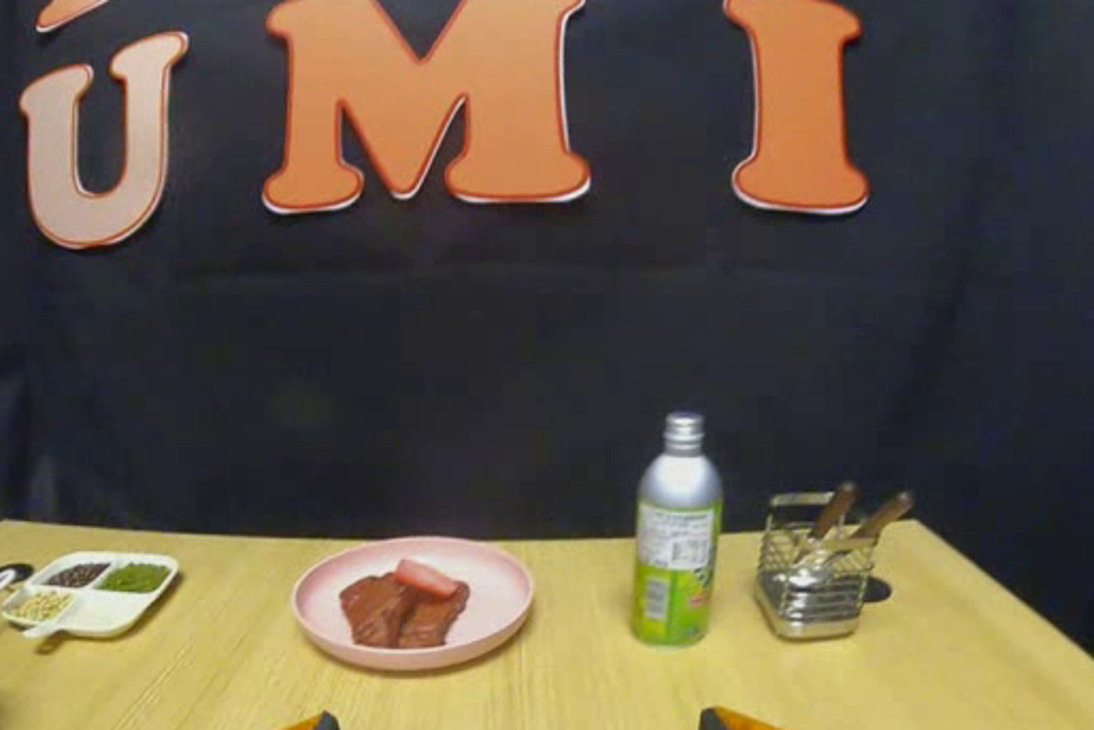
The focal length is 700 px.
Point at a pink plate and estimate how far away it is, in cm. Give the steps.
Position in the image: (477, 565)
Edges: (294, 603), (531, 603)
Size in the image = 531 - 294 = 237 px
True size ≈ 20.3 cm
Distance from the camera = focal length · true size / size in the image = 700 · 20.3 / 237 = 60.0 cm
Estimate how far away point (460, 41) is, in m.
0.639
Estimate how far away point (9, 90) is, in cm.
71.1
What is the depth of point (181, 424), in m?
0.847
